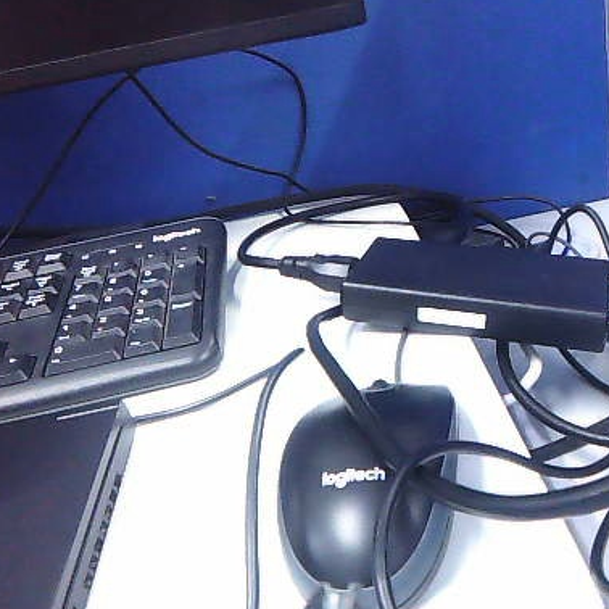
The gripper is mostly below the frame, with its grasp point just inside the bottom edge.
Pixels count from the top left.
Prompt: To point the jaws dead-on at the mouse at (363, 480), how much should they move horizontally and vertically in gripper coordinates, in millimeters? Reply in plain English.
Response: You'd move 7 mm to the left and 84 mm down.

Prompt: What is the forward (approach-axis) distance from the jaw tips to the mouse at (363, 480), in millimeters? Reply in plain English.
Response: Close to 106 mm.

